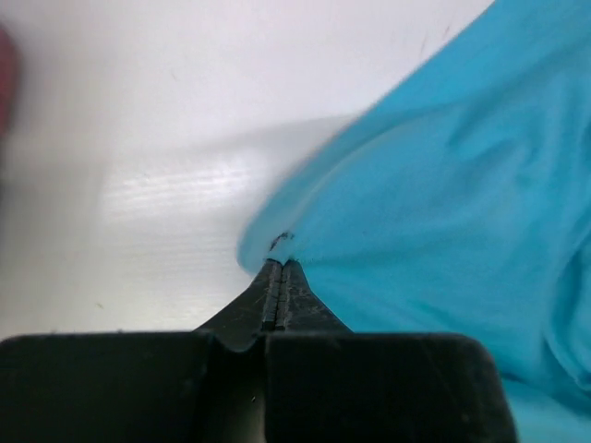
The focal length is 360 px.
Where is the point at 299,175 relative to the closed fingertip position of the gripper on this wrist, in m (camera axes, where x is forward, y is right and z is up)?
(0.082, 0.007, 0.049)

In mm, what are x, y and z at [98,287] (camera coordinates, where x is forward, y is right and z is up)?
(244, -136, -41)

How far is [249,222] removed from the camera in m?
0.237

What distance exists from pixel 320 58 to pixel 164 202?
5.24 inches

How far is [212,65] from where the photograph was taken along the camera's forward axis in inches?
8.57

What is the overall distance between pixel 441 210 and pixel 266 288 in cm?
15.3

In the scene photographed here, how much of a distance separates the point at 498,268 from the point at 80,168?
0.276 metres

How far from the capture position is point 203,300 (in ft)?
0.812

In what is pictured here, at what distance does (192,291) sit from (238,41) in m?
0.163

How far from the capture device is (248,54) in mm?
217

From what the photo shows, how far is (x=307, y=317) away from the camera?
8.6 cm

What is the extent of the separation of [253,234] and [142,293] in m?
0.087

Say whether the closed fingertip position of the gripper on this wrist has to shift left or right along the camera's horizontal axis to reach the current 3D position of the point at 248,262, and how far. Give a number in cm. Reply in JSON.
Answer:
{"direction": "left", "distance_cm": 2.7}

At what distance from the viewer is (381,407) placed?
30 millimetres

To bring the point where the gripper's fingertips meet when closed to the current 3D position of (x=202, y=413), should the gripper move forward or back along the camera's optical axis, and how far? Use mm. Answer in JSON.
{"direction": "back", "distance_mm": 112}

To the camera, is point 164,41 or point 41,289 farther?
point 41,289

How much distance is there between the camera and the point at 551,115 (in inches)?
8.37

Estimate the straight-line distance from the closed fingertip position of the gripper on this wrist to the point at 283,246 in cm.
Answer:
7.7

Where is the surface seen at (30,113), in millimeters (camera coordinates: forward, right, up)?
(221, -165, 70)

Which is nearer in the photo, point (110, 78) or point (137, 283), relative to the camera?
point (110, 78)

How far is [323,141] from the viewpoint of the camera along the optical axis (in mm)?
228

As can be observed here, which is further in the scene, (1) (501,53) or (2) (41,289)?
(2) (41,289)

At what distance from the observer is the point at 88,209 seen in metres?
0.234

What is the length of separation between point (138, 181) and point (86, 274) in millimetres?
74

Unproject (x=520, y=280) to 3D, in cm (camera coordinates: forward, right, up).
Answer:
(23.2, 14.4, -3.5)
